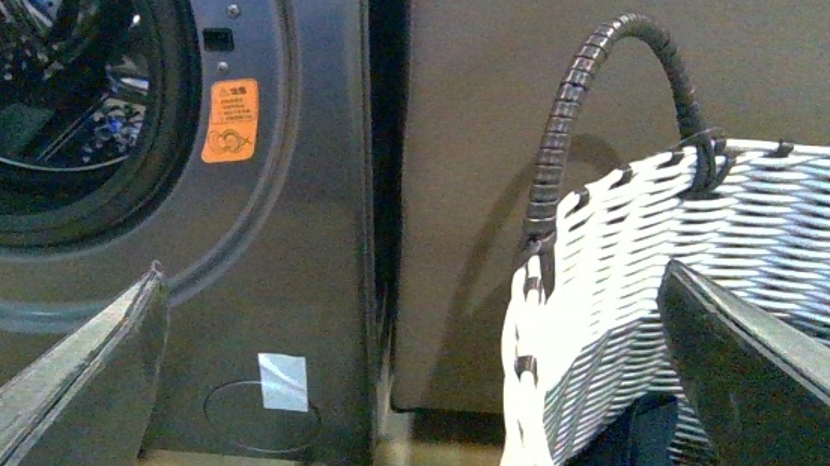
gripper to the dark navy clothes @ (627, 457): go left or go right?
Right.
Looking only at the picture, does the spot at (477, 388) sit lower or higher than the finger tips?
Lower.
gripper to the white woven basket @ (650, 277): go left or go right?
Right.
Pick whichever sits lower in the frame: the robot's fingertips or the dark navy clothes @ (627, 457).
The dark navy clothes @ (627, 457).
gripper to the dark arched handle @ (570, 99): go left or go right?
Right.
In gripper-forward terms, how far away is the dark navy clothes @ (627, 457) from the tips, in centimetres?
Around 17.4 cm.
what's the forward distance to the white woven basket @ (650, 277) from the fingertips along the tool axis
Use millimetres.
Around 192 mm.
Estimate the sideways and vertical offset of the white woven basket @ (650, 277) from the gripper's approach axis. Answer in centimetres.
Right by 17.0 cm, down by 17.5 cm.
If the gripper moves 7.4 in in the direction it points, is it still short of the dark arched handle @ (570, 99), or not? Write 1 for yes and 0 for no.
0
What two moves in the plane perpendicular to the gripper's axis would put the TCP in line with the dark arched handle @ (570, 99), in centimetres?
Right by 8.0 cm, down by 3.3 cm.
